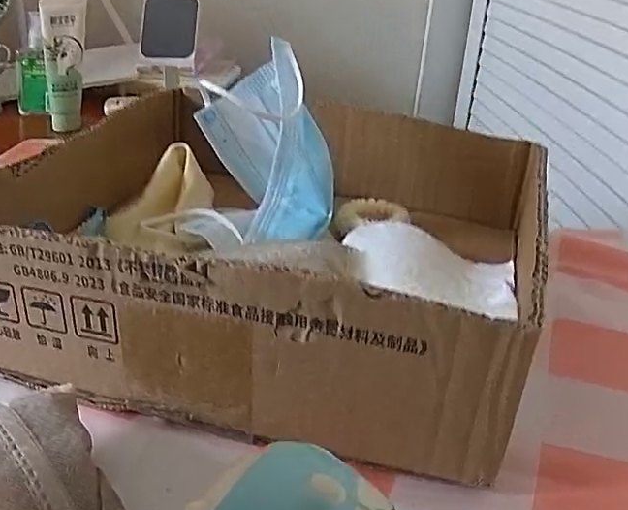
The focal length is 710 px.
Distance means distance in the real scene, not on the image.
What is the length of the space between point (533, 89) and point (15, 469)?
2.504 feet

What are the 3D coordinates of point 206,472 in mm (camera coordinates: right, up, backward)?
(-41, -83, -267)

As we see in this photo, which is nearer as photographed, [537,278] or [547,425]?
[537,278]

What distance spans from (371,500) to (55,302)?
19.4 cm

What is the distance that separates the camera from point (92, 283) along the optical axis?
0.267 metres

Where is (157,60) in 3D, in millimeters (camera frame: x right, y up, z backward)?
(-178, 229, -804)

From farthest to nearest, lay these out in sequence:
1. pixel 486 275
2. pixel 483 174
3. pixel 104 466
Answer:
1. pixel 483 174
2. pixel 486 275
3. pixel 104 466

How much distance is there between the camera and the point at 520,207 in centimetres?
45.0

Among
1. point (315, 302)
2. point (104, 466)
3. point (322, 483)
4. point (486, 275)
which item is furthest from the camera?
point (486, 275)

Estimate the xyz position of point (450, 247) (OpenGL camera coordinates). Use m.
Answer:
(0.082, 0.005, -0.432)

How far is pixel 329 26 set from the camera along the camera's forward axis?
105.0cm

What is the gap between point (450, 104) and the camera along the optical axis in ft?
3.606

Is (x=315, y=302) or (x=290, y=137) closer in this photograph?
(x=315, y=302)

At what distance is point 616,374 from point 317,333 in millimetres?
182

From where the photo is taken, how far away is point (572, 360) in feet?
1.152

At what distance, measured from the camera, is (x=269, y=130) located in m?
0.387

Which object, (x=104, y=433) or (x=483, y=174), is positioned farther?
(x=483, y=174)

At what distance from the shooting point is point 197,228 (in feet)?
1.228

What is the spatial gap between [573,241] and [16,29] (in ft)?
2.717

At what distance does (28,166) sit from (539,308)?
25.7 centimetres

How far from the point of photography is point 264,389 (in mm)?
267

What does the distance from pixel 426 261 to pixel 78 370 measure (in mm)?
177

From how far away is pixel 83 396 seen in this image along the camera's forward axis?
29.6cm
